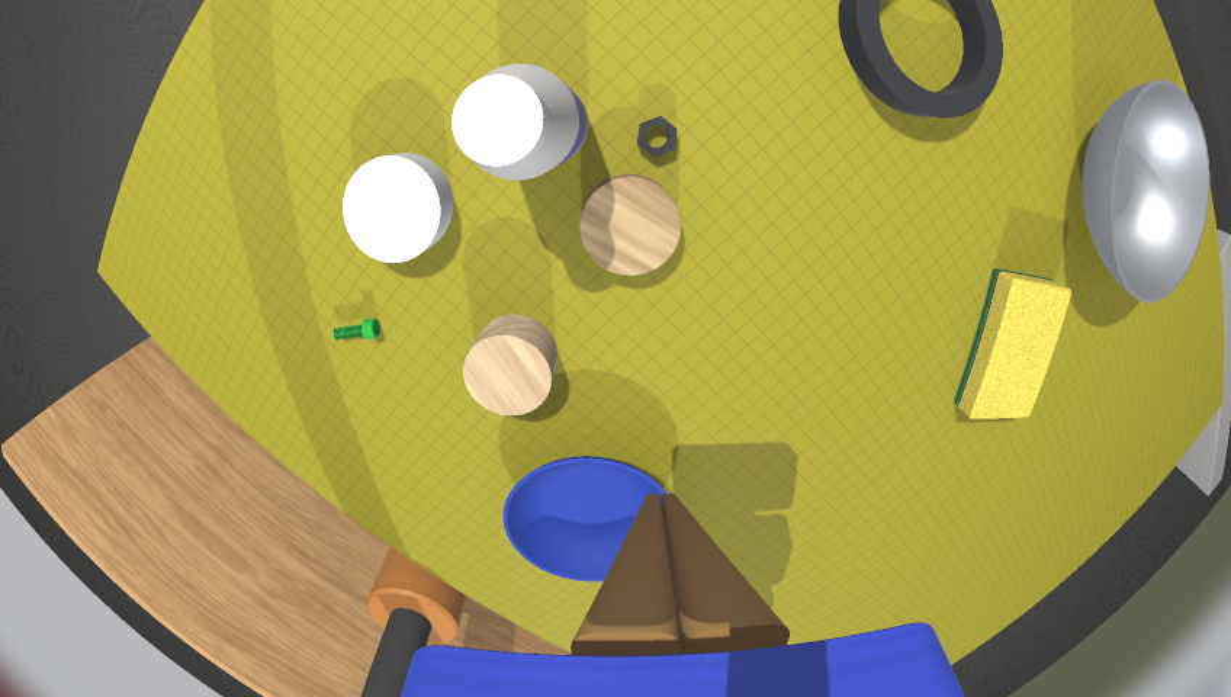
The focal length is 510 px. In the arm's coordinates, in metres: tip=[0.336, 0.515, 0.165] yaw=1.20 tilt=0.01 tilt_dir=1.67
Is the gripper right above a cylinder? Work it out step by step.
Cylinder: at (630, 225)
Spot straight below the gripper: (635, 290)
Error right in the image ≈ -0.002 m
Error up in the image ≈ 0.042 m
Image right, in the arm's axes = (cos(yaw), sin(yaw)) = (cos(1.20), sin(1.20)) = (0.362, 0.932)
Image up, in the arm's axes = (-sin(yaw), cos(yaw)) = (-0.932, 0.362)
Move = error right * image right + error up * image up = -0.002 * (0.362, 0.932) + 0.042 * (-0.932, 0.362) = (-0.040, 0.013) m
Target = tip + move = (0.336, 0.515) + (-0.040, 0.013) = (0.296, 0.528) m
Length of the move = sqrt((-0.040)^2 + 0.013^2) = 0.042 m
Lined up (within 0.02 m)? 0.042 >= 0.02, so no
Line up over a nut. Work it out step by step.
Nut: at (665, 145)
Spot straight below the gripper: (635, 290)
Error right in the image ≈ 0.016 m
Error up in the image ≈ 0.083 m
Image right, in the arm's axes = (cos(yaw), sin(yaw)) = (cos(1.20), sin(1.20)) = (0.362, 0.932)
Image up, in the arm's axes = (-sin(yaw), cos(yaw)) = (-0.932, 0.362)
Move = error right * image right + error up * image up = 0.016 * (0.362, 0.932) + 0.083 * (-0.932, 0.362) = (-0.072, 0.045) m
Target = tip + move = (0.336, 0.515) + (-0.072, 0.045) = (0.264, 0.560) m
Length of the move = sqrt((-0.072)^2 + 0.045^2) = 0.085 m
Lined up before moving (within 0.02 m)? 0.085 >= 0.02, so no
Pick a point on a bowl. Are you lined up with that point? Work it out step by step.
Bowl: at (575, 514)
Spot straight below the gripper: (635, 290)
Error right in the image ≈ -0.042 m
Error up in the image ≈ -0.166 m
Image right, in the arm's axes = (cos(yaw), sin(yaw)) = (cos(1.20), sin(1.20)) = (0.362, 0.932)
Image up, in the arm's axes = (-sin(yaw), cos(yaw)) = (-0.932, 0.362)
Move = error right * image right + error up * image up = -0.042 * (0.362, 0.932) + (-0.166) * (-0.932, 0.362) = (0.140, -0.099) m
Target = tip + move = (0.336, 0.515) + (0.140, -0.099) = (0.476, 0.416) m
Length of the move = sqrt(0.140^2 + (-0.099)^2) = 0.171 m
Lined up (within 0.02 m)? 0.171 >= 0.02, so no
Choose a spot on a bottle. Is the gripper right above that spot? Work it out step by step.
Bottle: at (518, 122)
Spot straight below the gripper: (635, 290)
Error right in the image ≈ -0.040 m
Error up in the image ≈ 0.095 m
Image right, in the arm's axes = (cos(yaw), sin(yaw)) = (cos(1.20), sin(1.20)) = (0.362, 0.932)
Image up, in the arm's axes = (-sin(yaw), cos(yaw)) = (-0.932, 0.362)
Move = error right * image right + error up * image up = -0.040 * (0.362, 0.932) + 0.095 * (-0.932, 0.362) = (-0.103, -0.003) m
Target = tip + move = (0.336, 0.515) + (-0.103, -0.003) = (0.233, 0.512) m
Length of the move = sqrt((-0.103)^2 + (-0.003)^2) = 0.103 m
Lined up (within 0.02 m)? 0.103 >= 0.02, so no
